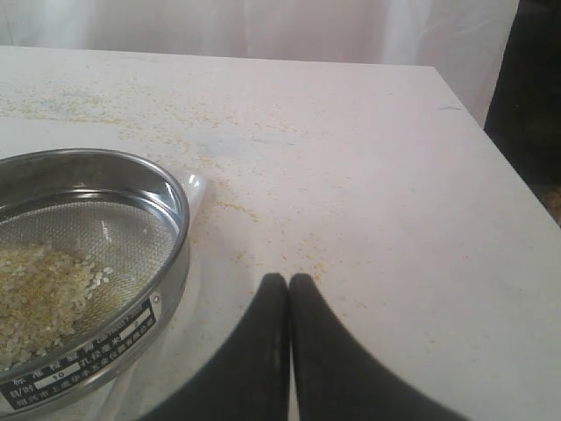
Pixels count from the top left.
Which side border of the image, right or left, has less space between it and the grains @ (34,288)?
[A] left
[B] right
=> A
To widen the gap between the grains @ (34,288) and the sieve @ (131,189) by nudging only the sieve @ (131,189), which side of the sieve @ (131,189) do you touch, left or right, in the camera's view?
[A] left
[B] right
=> A
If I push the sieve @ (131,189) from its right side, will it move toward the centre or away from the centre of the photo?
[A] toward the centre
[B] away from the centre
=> B
